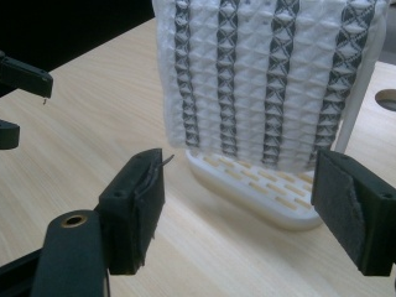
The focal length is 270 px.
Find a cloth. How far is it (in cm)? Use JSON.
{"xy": [267, 79], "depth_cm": 18.4}
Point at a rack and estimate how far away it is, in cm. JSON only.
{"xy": [255, 191], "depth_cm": 26.0}
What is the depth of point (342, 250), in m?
0.238
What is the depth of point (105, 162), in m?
0.343
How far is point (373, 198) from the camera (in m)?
0.069
